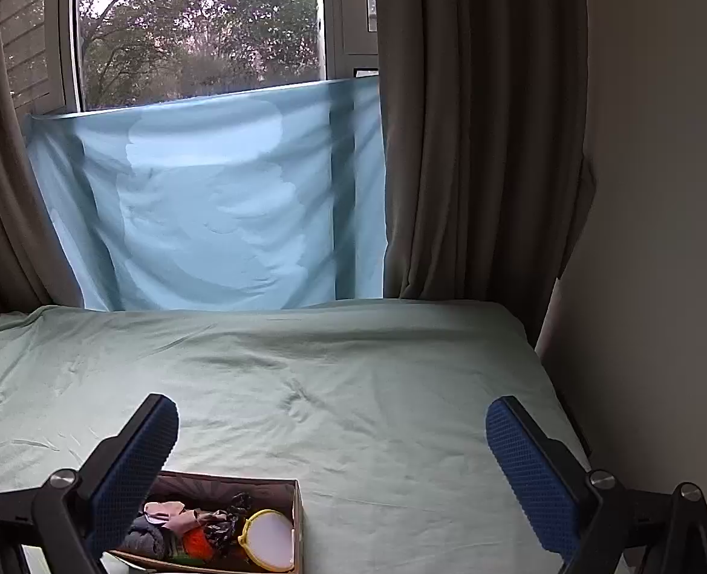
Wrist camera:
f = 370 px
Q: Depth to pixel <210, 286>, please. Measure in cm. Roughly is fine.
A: 123 cm.
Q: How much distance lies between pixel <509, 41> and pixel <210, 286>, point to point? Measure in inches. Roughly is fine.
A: 47 in.
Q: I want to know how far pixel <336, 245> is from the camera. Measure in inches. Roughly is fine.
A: 46 in.
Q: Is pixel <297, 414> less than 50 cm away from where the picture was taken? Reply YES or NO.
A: NO.
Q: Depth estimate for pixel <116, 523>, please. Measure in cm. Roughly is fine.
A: 6 cm.
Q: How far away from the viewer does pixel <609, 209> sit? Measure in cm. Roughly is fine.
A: 73 cm.
